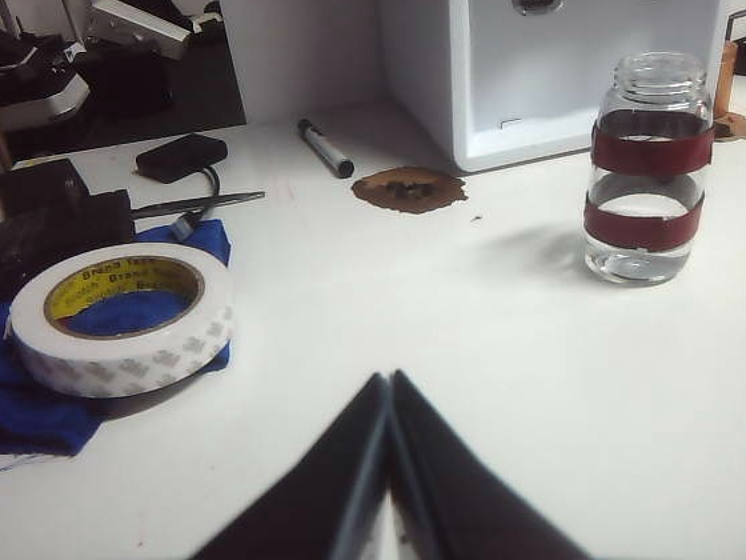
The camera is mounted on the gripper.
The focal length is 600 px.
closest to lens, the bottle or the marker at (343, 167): bottle
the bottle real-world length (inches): 5
